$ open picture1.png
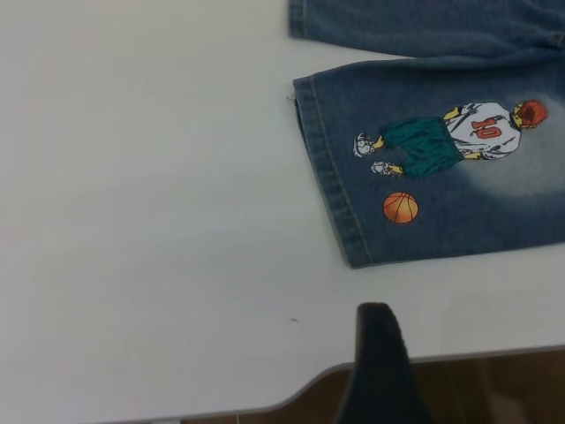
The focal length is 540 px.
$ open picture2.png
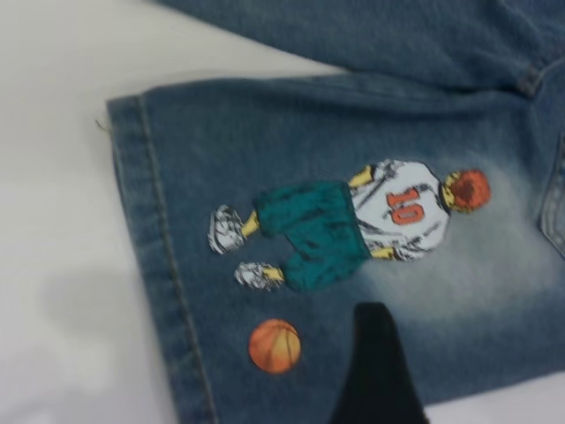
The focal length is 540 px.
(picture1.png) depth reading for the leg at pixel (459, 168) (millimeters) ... 409
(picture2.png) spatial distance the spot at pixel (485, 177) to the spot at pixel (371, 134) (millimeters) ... 68
